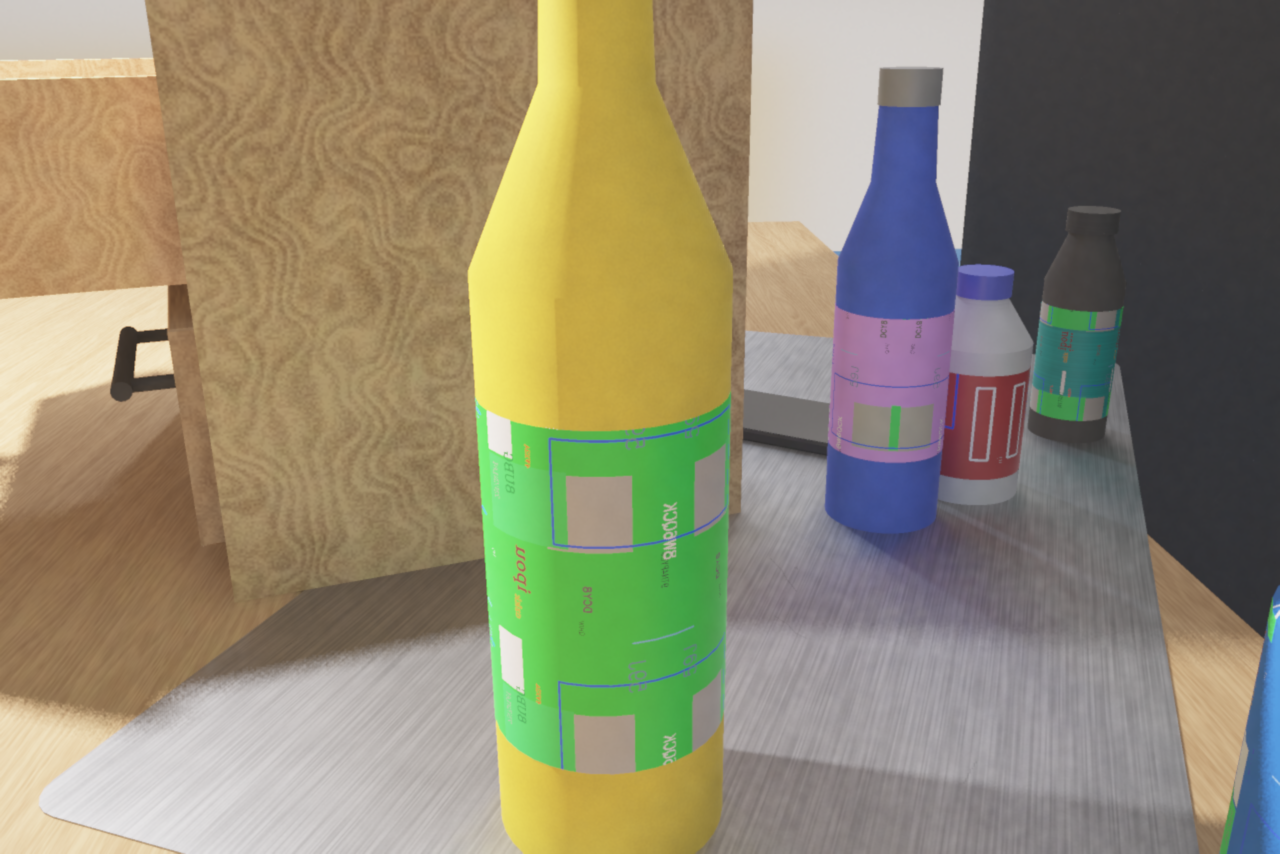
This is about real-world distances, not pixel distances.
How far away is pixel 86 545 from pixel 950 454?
46.2 centimetres

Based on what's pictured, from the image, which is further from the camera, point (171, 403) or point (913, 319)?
point (171, 403)

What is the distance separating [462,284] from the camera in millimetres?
511

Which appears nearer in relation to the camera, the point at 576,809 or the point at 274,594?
the point at 576,809

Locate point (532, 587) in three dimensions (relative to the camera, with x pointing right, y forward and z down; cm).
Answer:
(-3.1, 32.0, 4.6)

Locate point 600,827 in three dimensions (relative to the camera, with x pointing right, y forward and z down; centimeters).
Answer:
(-1.2, 34.2, 12.3)

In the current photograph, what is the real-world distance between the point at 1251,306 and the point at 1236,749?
56.8 cm

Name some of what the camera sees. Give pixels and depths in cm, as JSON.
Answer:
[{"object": "bottle", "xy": [893, 323], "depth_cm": 54.5}]

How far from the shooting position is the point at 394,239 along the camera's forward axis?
494 millimetres

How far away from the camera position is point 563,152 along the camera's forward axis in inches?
11.38

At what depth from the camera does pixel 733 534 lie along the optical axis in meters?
0.583

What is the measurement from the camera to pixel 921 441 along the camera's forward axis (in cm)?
56.8

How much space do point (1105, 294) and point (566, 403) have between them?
48.7 cm

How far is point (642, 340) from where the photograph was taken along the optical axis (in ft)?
0.955

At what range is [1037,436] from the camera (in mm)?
716

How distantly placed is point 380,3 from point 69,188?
0.151 meters

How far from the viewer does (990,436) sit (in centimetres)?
60.2

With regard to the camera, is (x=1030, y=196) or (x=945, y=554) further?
(x=1030, y=196)
